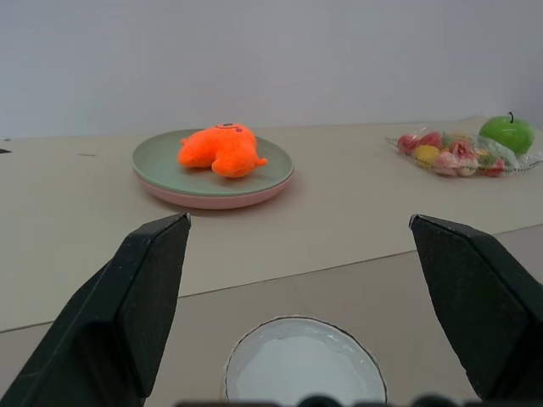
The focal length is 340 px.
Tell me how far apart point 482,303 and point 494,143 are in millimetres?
551

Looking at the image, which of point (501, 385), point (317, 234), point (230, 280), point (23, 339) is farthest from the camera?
point (317, 234)

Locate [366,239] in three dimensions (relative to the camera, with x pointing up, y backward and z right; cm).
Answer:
(-3.4, -33.7, 9.5)

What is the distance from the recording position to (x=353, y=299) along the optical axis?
10.27 inches

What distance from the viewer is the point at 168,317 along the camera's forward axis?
0.270 ft

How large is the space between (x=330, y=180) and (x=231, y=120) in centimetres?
25.7

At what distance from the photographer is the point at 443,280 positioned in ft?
0.28

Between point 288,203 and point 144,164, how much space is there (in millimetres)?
180

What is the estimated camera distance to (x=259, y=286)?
0.27 meters

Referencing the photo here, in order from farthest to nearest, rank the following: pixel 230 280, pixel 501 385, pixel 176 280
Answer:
pixel 230 280 > pixel 176 280 > pixel 501 385

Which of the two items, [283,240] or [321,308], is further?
[283,240]

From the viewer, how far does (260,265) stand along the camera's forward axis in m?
0.29

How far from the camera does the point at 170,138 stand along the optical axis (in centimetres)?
46.6

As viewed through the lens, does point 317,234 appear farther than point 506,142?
No

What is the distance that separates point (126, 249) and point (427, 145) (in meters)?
0.56

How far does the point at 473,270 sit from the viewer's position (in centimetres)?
7.3

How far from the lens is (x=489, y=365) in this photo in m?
0.07

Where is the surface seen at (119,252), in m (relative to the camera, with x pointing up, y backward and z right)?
(-0.010, -0.072, -0.033)

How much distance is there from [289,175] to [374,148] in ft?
0.87

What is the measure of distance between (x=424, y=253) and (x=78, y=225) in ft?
1.07

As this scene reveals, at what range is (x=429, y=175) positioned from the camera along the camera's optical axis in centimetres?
49.8

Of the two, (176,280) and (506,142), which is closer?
(176,280)

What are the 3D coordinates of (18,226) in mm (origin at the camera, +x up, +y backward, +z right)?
(-20, -318, -243)
